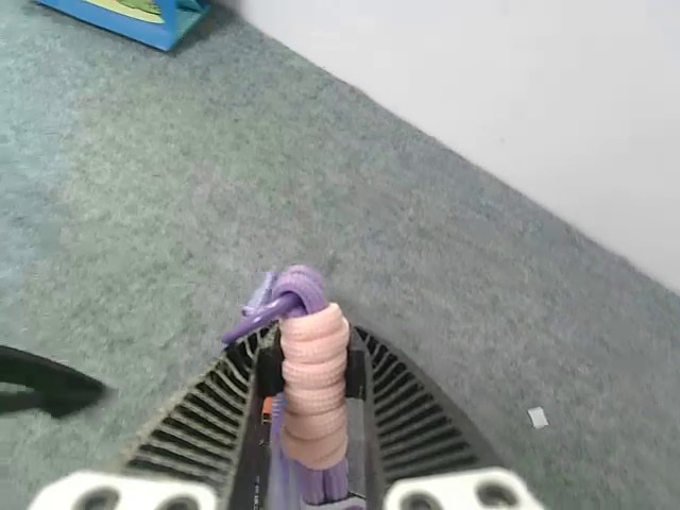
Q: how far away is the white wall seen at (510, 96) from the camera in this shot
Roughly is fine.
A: 18 in
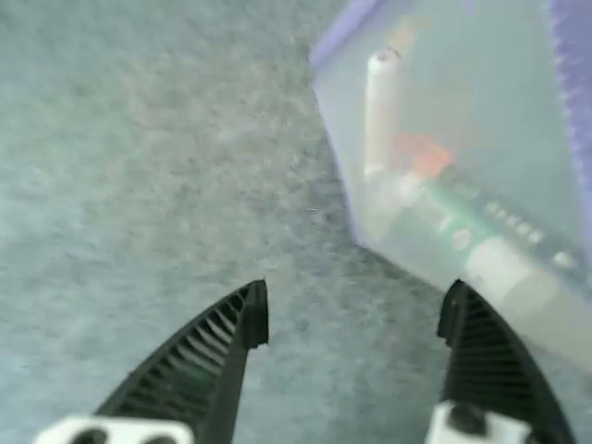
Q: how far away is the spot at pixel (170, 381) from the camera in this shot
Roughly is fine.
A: 3 in
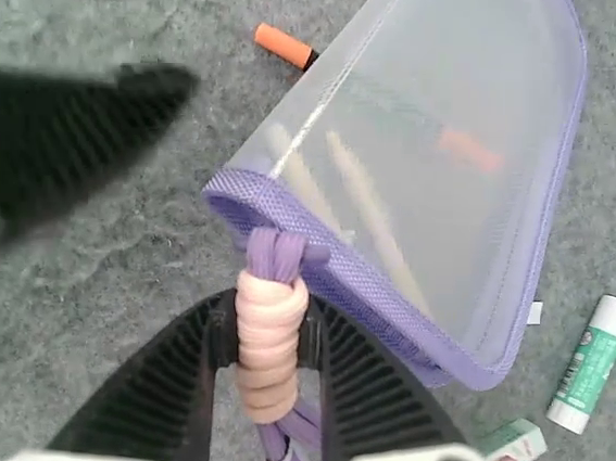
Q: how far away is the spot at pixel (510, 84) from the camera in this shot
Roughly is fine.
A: 11 in
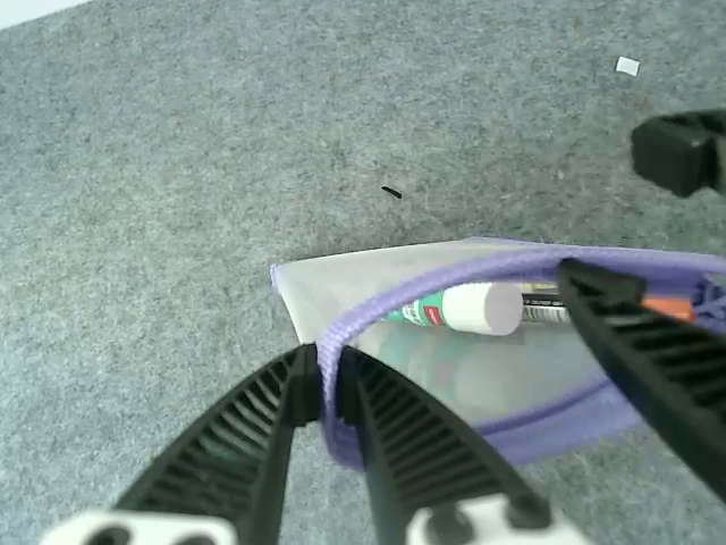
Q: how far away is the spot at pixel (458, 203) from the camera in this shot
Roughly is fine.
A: 12 in
